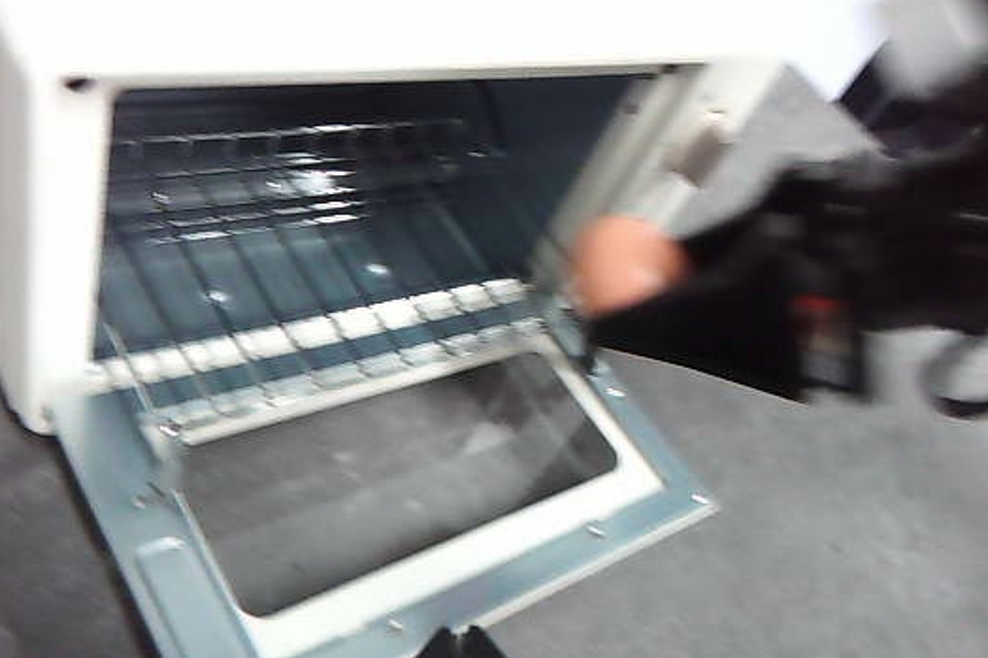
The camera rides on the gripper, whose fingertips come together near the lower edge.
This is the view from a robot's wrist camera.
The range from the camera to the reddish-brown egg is 38 cm.
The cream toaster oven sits 48 cm from the camera.
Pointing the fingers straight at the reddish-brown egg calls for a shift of 6 cm right and 0 cm up.
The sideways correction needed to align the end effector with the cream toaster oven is 12 cm left.
